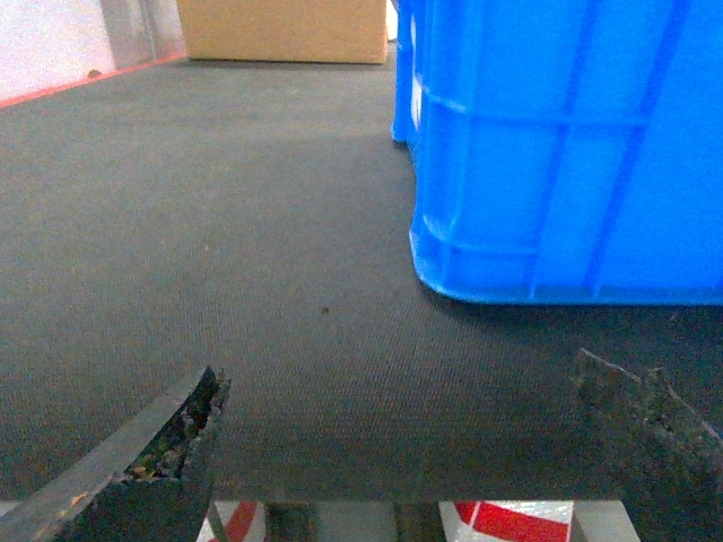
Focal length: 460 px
Estimate the camera's range to the shelf mat at (202, 225). A rough figure will do. Say it as you would aloud.
Thirty-one centimetres.
What depth would a depth sensor at the camera report for the point at (260, 225)? A rough figure will do. Say it as you would aloud.
Thirty-one centimetres.
What's the depth to the point at (89, 18)? A rough figure will do. Say it as you would aloud.
Eighty-six centimetres.
